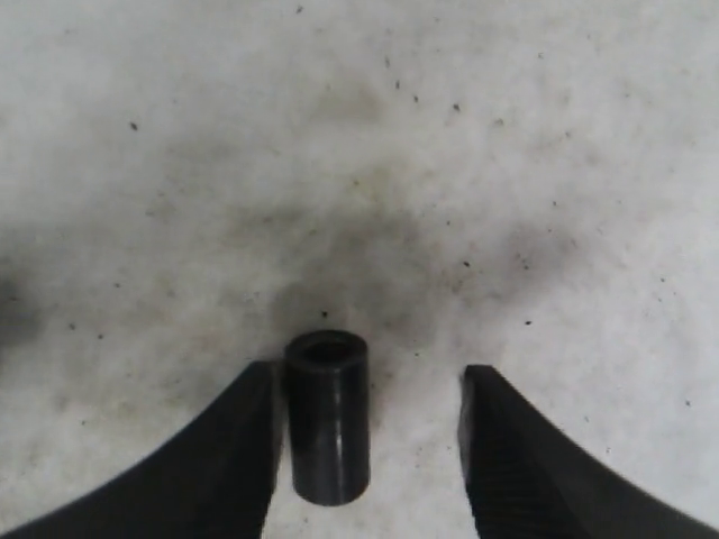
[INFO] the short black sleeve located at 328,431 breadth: 0.016 m
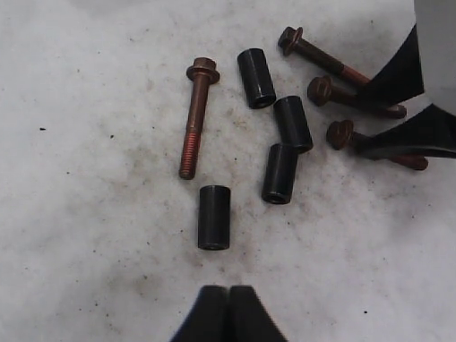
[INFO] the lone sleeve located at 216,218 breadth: 0.017 m
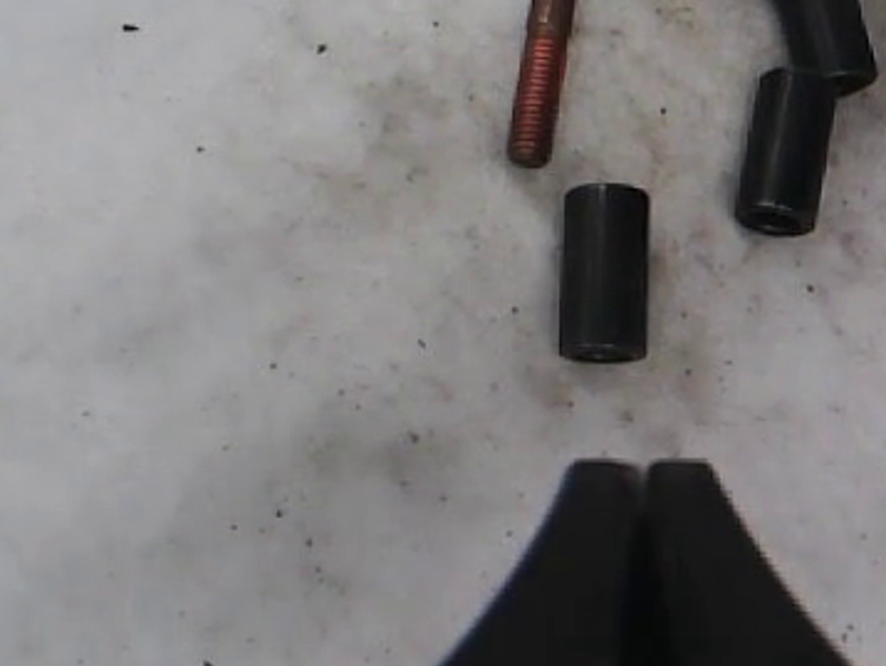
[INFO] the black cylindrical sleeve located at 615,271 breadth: 0.017 m
